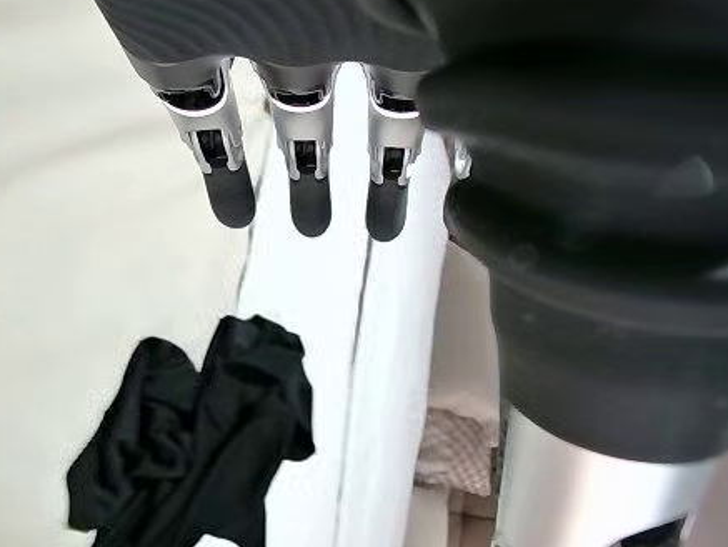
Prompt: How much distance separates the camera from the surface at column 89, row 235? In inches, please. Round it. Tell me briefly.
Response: Estimated at 14 inches.

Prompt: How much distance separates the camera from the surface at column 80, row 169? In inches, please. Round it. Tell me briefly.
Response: Estimated at 14 inches.

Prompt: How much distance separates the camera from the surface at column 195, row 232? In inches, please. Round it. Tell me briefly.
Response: Estimated at 18 inches.

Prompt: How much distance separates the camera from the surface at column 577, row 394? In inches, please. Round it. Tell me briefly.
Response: Estimated at 3 inches.

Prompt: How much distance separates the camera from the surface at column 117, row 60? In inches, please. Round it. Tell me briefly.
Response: Estimated at 15 inches.

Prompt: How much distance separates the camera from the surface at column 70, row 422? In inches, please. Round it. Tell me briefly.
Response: Estimated at 14 inches.

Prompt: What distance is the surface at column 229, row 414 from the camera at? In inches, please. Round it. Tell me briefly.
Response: Looks like 20 inches.

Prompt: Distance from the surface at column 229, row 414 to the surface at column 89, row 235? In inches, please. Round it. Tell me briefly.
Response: Close to 9 inches.

